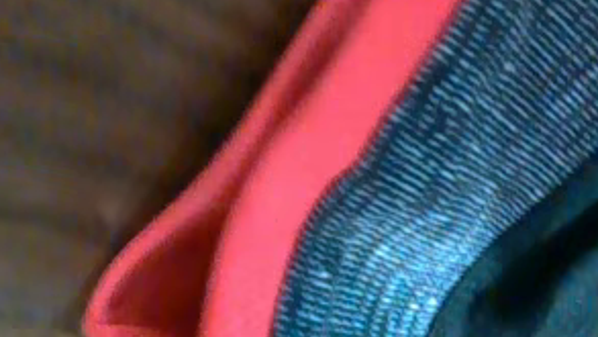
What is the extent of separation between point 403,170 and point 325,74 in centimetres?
1.5

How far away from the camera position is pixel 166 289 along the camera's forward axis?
8.2cm

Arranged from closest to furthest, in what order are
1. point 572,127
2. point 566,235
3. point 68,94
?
1. point 68,94
2. point 572,127
3. point 566,235

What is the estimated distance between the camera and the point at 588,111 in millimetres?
92

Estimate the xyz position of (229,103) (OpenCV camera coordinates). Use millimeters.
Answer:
(-8, -8, 79)

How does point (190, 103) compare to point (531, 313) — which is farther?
point (531, 313)

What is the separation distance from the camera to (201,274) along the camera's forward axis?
0.081 metres

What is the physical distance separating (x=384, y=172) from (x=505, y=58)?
0.020m

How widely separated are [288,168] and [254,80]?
12 mm

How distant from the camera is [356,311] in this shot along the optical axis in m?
0.085

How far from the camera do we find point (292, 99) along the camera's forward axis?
0.249 feet

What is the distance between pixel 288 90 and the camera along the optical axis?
0.076m

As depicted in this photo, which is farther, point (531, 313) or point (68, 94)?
point (531, 313)

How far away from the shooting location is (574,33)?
0.083 m

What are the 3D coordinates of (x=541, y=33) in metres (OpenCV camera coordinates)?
(0.030, -0.017, 0.080)

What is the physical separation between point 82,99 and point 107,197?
0.014 meters

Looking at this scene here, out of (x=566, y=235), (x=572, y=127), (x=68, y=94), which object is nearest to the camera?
(x=68, y=94)

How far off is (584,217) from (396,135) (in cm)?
6.1

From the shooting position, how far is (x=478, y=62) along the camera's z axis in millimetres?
76

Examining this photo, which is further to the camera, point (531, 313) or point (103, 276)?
point (531, 313)

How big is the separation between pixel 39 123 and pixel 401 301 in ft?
0.167

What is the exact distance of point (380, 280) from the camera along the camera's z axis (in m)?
0.086

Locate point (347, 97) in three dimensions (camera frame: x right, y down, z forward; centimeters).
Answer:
(0.5, -0.8, 7.3)
